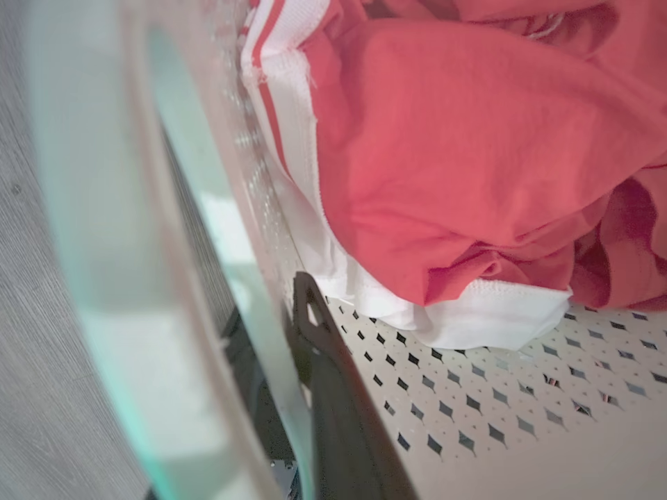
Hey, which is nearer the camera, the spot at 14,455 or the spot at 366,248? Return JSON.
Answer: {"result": "spot at 366,248"}
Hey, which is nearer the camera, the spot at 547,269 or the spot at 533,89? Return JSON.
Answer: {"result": "spot at 533,89"}
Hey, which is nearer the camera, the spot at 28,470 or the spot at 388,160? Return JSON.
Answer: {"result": "spot at 388,160"}
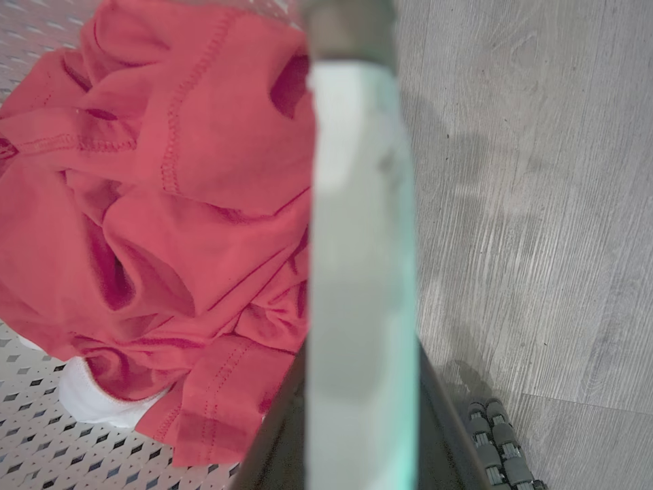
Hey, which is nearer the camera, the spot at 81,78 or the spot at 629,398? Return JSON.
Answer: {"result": "spot at 81,78"}
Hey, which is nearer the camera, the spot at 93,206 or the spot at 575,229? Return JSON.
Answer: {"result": "spot at 93,206"}
